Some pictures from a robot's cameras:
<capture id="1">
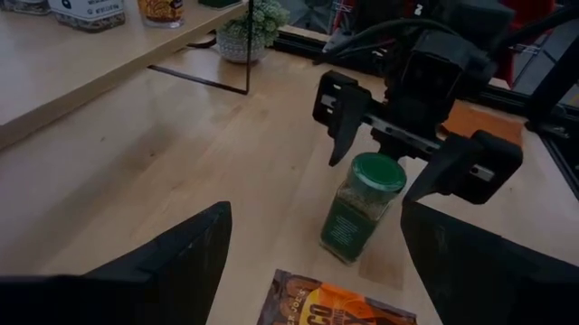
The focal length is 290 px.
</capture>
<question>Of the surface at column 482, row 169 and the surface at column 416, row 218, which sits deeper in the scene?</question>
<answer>surface at column 482, row 169</answer>
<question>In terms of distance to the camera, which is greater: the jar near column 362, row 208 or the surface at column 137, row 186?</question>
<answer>surface at column 137, row 186</answer>
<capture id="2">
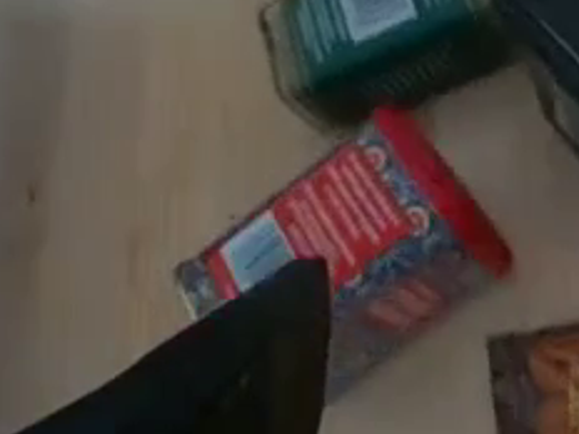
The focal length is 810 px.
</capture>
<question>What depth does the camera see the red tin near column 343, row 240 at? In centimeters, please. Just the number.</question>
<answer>22.1</answer>
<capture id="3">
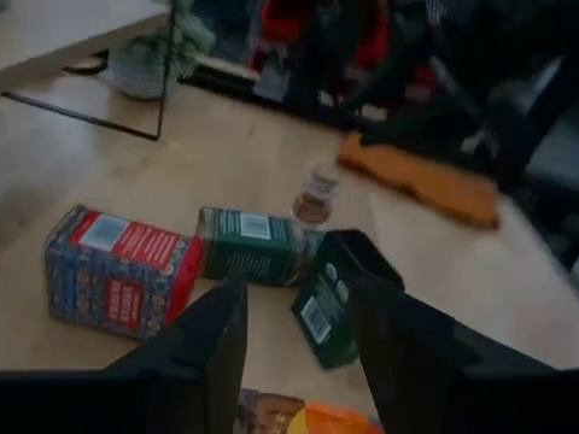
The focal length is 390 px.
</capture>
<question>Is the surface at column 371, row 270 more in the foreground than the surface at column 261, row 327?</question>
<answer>Yes.</answer>
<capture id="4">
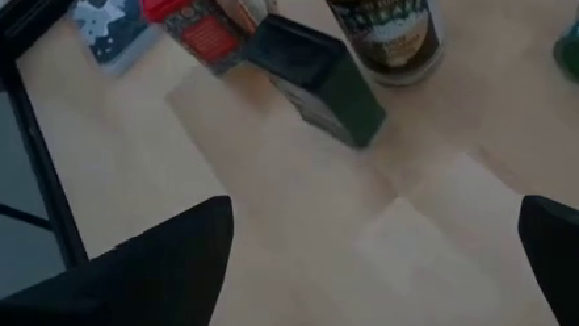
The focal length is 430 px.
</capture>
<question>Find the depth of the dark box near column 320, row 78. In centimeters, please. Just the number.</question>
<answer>21.0</answer>
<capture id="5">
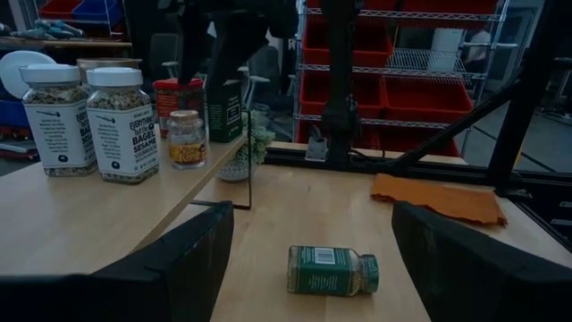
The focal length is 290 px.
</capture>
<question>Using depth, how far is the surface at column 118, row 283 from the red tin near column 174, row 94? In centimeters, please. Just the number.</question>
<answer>37.3</answer>
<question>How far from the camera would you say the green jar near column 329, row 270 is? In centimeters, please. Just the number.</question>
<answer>33.4</answer>
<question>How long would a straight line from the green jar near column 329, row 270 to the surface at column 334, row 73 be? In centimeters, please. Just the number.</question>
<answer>41.7</answer>
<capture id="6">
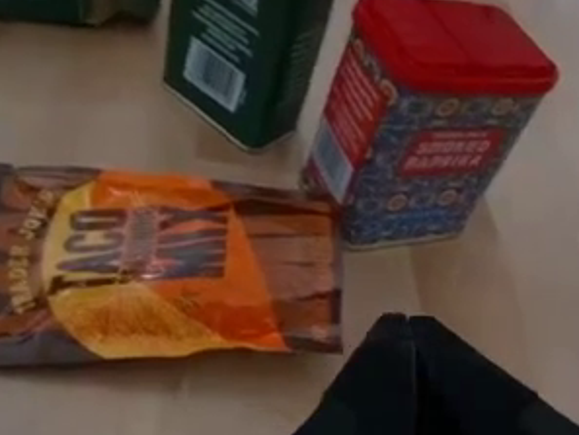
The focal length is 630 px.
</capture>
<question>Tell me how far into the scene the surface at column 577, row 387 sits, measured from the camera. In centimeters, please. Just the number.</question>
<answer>21.6</answer>
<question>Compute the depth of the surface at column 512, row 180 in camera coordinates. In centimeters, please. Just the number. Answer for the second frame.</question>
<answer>27.0</answer>
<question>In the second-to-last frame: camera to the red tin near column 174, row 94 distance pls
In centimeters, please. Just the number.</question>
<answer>38.0</answer>
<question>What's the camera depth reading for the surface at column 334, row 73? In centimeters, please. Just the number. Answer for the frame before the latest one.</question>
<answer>60.6</answer>
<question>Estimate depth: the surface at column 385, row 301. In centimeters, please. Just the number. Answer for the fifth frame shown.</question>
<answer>34.6</answer>
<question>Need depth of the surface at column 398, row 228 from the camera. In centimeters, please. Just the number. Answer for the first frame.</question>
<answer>32.9</answer>
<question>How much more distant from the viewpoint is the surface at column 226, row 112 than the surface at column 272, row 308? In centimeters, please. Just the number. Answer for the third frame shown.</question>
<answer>28.2</answer>
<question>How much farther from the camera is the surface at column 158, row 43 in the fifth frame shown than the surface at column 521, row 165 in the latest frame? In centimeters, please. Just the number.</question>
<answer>318.4</answer>
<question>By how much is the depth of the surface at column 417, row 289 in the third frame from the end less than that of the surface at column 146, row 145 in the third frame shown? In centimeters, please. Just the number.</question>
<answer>21.1</answer>
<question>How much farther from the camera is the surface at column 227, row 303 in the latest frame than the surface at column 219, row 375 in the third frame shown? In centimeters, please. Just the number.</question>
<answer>12.0</answer>
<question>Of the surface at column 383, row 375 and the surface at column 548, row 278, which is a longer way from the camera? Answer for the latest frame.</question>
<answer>surface at column 548, row 278</answer>
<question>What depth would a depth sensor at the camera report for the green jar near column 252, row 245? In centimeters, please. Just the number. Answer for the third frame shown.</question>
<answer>29.2</answer>
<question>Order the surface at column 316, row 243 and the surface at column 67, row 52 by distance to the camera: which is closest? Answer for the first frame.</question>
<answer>surface at column 67, row 52</answer>
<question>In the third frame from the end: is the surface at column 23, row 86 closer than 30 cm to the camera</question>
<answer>No.</answer>
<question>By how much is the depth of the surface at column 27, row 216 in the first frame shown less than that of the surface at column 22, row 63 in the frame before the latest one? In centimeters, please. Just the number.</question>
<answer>176.7</answer>
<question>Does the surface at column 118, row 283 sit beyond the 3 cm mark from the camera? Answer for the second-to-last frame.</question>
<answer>Yes.</answer>
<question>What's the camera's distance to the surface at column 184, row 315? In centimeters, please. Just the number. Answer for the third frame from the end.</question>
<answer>8.5</answer>
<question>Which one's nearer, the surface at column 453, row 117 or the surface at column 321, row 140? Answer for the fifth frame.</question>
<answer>surface at column 321, row 140</answer>
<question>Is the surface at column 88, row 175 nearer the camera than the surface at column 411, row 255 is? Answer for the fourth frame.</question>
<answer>No.</answer>
